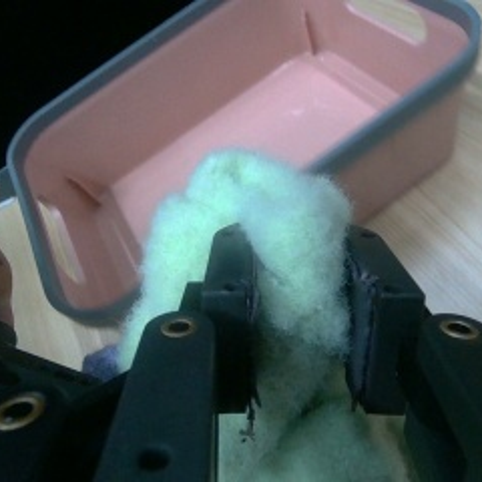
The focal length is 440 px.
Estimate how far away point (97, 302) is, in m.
0.260
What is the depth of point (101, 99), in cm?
32.8
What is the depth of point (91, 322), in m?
0.211
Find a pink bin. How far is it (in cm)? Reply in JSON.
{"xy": [284, 79], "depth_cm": 37.4}
